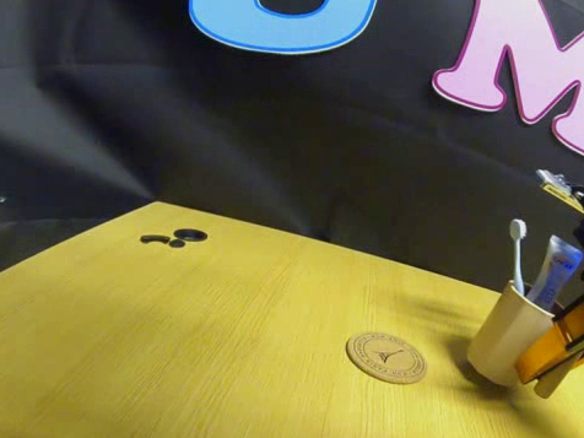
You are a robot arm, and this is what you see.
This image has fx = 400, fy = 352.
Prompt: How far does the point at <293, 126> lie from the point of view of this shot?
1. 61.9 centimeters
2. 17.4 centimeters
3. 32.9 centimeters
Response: 1.

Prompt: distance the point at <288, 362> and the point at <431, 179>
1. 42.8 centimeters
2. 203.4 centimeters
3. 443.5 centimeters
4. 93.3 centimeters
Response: 1.

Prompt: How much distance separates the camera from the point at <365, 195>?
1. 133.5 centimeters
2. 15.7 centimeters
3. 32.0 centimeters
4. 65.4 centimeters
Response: 4.

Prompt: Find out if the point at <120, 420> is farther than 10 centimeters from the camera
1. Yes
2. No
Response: 1.

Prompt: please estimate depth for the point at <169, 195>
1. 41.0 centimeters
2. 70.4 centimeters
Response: 2.

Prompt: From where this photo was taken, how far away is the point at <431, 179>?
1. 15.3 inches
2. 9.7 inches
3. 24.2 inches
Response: 3.

